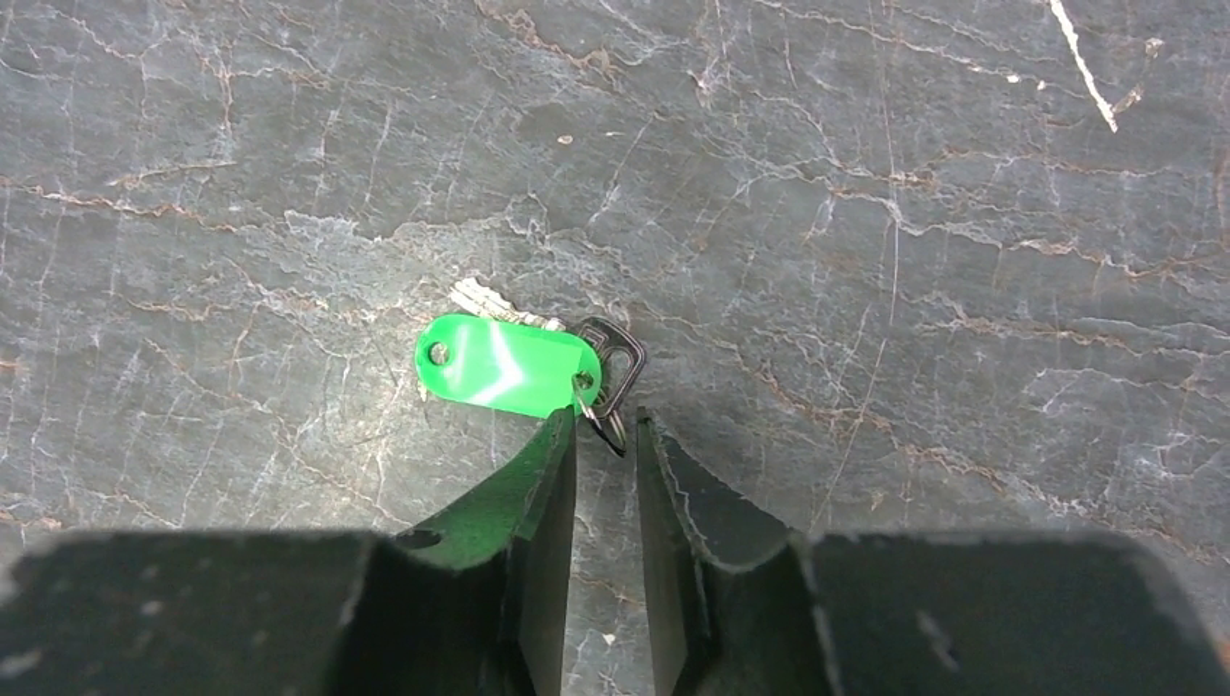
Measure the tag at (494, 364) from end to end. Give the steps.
True size ≈ 4.8 cm
Edge pixels: (417, 350), (600, 384)
Size in pixels = √((600 - 417)² + (384 - 350)²) = 186 px
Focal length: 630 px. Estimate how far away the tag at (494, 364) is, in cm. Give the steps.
Depth = focal length · true size / size in pixels = 630 · 4.8 / 186 = 16.3 cm
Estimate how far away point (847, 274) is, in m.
0.16
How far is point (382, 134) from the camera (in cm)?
16.6
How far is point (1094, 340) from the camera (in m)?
0.15
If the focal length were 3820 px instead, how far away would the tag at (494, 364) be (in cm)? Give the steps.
Depth = focal length · true size / size in pixels = 3820 · 4.8 / 186 = 98.6 cm
